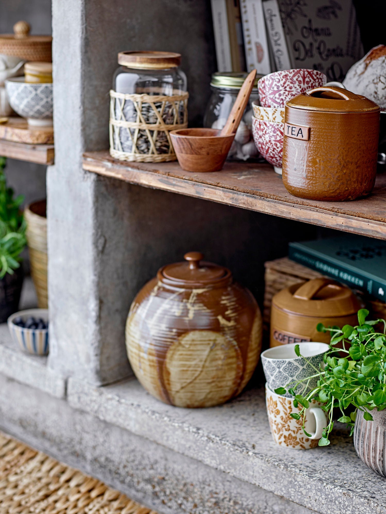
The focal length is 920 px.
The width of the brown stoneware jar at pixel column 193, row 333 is 20 centimeters.
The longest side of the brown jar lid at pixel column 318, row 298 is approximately 14 centimeters.
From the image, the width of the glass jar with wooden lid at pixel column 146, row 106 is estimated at 11 centimeters.
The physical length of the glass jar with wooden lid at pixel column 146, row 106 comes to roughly 16 centimeters.
